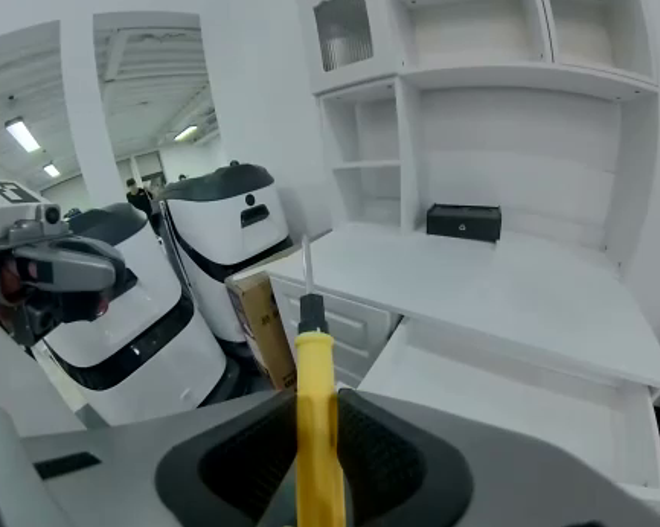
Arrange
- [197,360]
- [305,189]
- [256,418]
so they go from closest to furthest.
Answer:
1. [256,418]
2. [197,360]
3. [305,189]

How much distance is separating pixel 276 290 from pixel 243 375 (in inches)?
25.38

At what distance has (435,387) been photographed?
384mm

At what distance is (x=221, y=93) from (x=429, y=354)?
1.846 m

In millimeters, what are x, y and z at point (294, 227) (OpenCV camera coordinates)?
(-213, -221, 1389)

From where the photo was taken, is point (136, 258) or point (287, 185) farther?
point (287, 185)

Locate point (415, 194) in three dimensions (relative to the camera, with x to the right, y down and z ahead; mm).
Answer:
(284, -234, 737)

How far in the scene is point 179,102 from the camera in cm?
330.9

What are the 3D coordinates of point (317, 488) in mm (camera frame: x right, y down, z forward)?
(-5, 108, 82)

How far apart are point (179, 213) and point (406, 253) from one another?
3.053 ft

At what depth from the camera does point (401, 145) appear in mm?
628

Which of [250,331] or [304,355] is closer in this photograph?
[304,355]

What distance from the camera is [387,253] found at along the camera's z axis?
65.7cm

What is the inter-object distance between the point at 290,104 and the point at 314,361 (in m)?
1.286

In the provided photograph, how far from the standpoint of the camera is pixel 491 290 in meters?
0.442

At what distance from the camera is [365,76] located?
55.9 cm

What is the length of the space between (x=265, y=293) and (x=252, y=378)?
631 millimetres

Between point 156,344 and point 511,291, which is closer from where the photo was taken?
point 511,291

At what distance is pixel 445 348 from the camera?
1.524 feet

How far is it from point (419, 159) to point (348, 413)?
0.830 meters

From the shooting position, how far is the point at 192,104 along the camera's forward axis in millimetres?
3439

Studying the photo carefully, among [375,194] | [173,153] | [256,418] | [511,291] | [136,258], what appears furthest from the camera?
[173,153]

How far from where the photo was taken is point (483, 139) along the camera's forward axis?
64.5 cm
